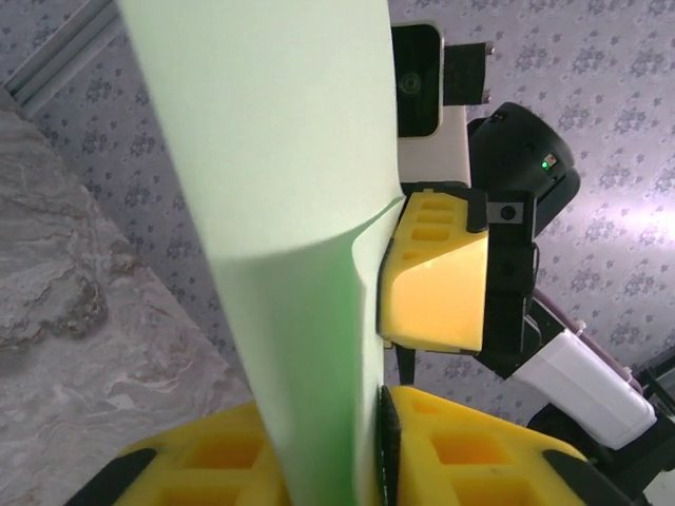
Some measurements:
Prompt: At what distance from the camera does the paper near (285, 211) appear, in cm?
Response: 6.0

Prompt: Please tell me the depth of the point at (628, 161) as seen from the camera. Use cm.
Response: 62.8

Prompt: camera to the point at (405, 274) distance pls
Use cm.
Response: 9.9

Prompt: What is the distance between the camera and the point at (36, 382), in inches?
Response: 15.2

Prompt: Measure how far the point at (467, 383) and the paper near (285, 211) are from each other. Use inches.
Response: 27.8

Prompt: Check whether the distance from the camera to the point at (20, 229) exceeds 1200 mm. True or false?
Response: False

